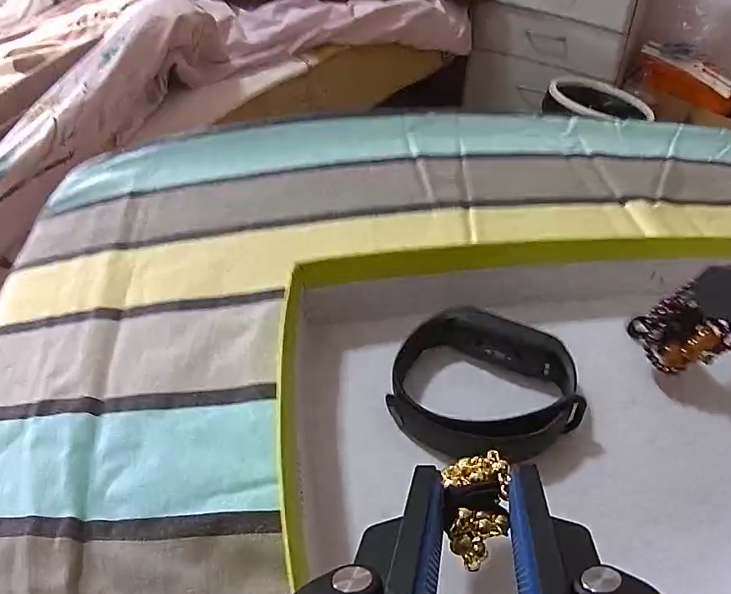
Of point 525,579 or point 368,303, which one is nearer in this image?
point 525,579

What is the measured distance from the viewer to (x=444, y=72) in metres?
1.24

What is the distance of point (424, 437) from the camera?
0.16 meters

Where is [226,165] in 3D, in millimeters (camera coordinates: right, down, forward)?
(-89, -82, 305)

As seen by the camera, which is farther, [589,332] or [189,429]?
[589,332]

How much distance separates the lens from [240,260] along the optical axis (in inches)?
9.59

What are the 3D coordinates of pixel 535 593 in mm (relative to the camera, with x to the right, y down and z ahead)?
(26, 48, 69)

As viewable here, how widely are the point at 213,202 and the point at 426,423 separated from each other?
0.613 ft

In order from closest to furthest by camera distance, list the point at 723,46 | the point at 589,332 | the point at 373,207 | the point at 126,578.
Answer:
1. the point at 126,578
2. the point at 589,332
3. the point at 373,207
4. the point at 723,46

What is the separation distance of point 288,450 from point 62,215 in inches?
9.85

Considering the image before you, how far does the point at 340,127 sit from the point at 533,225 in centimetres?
15.1

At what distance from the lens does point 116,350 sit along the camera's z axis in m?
0.20

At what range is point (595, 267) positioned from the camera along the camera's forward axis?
0.660 feet

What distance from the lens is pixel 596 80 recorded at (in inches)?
42.66

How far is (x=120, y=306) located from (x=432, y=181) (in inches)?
7.01

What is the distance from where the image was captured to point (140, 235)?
264mm

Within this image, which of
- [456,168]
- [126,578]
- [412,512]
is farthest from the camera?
[456,168]

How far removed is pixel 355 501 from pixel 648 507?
0.10 metres

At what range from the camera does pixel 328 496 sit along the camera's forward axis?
0.506ft

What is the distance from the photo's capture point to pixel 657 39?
121.1 centimetres

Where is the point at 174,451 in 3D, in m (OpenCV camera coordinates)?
(-0.071, 0.052, 0.170)

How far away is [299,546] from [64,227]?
0.841 feet

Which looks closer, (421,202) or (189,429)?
(189,429)
